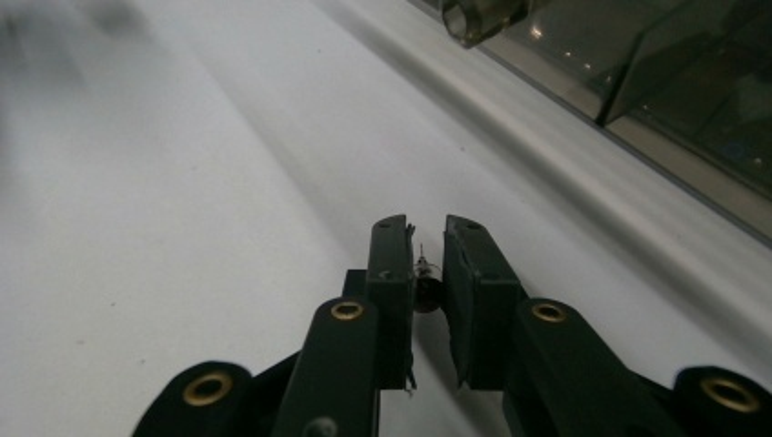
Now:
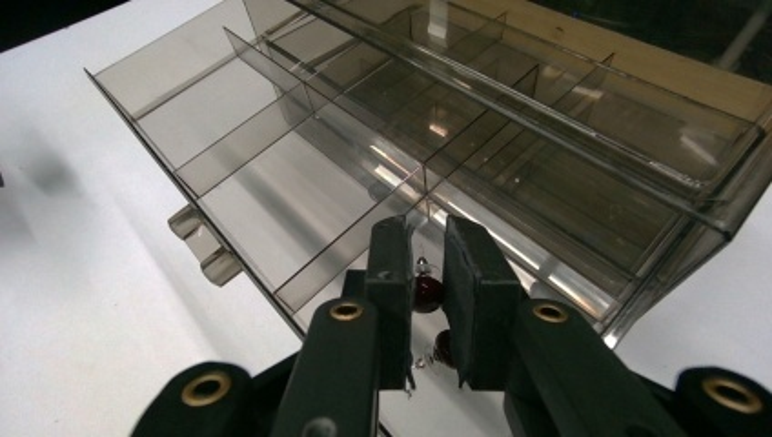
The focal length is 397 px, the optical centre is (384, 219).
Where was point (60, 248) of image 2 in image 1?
[123, 96]
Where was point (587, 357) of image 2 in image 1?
on the gripper
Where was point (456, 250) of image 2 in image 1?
on the gripper
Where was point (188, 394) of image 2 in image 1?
on the gripper
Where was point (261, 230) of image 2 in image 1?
[393, 96]
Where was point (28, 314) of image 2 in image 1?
[80, 167]
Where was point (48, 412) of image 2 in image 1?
[102, 289]
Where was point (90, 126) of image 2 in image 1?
out of view
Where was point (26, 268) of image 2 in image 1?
[80, 115]
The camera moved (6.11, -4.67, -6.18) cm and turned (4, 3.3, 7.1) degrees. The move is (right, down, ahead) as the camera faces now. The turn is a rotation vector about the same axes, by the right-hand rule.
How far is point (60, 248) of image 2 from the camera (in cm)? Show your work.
In image 1: (123, 96)
Lens distortion: small
With the camera's turn undone = (123, 96) rotated by (-4, -3.3, -7.1) degrees = (82, 156)
Parallax in y = 156 - 248 = -92 px
Pixels from centre = 156 - 219 = -63 px
Depth = (focal length * move down - pixels from centre * move ahead) / parallax = (397 * (-4.67) - (-63) * (-6.18)) / (-92) = (-1853.99 - 389.34) / (-92) = -2243.33 / (-92) = 24.4 cm
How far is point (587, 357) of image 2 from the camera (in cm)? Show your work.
In image 1: it moves with the camera, so can't triangulate
Estimated depth ~ 5.8 cm
